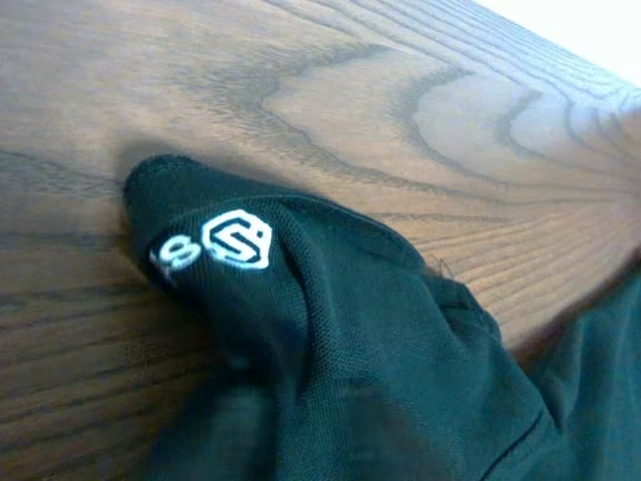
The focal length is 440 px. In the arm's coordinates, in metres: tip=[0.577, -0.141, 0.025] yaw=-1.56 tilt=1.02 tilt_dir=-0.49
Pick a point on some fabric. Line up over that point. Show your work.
Fabric: pixel (294, 289)
Going straight down, the gripper lands at: (281, 395)
Error right in the picture ≈ 0.005 m
Error up in the picture ≈ 0.026 m
Picture right, in the arm's axes = (cos(yaw), sin(yaw)) = (cos(-1.56), sin(-1.56)) = (0.011, -1.000)
Picture up, in the arm's axes = (-sin(yaw), cos(yaw)) = (1.000, 0.011)
Move = error right · picture right + error up · picture up = 0.005 · (0.011, -1.000) + 0.026 · (1.000, 0.011) = (0.026, -0.005) m
Goal = tip + move = (0.577, -0.141) + (0.026, -0.005) = (0.603, -0.146) m
Distance to move = √(0.026² + (-0.005)²) = 0.026 m
Lined up already (within 0.02 m)? 0.026 ≥ 0.02, so no
